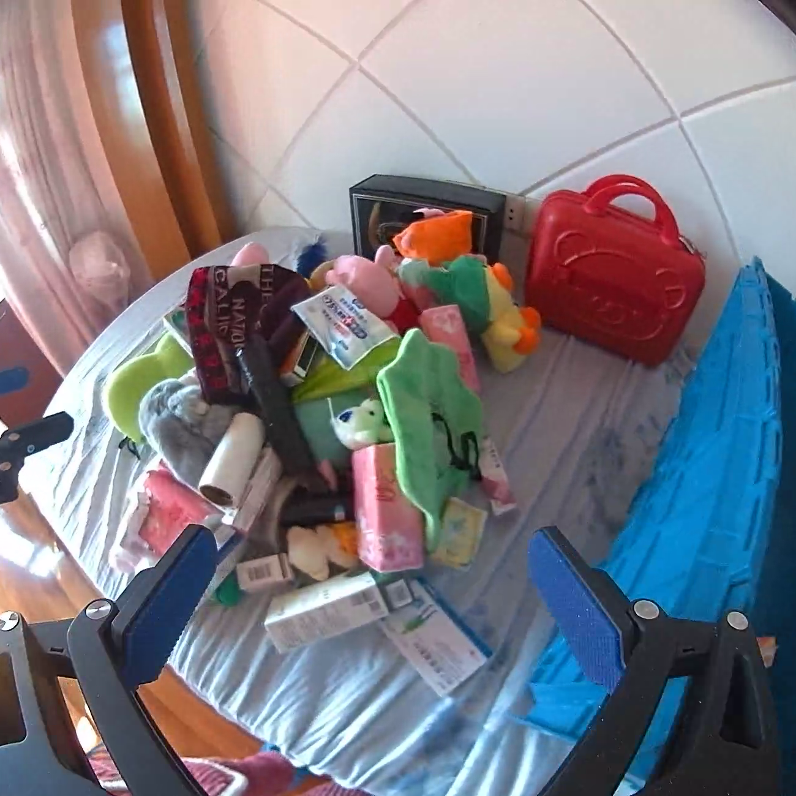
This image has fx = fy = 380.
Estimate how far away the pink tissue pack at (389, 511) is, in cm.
33.8
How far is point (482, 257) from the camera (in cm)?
56.4
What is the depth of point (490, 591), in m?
0.365
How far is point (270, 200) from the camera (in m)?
0.867
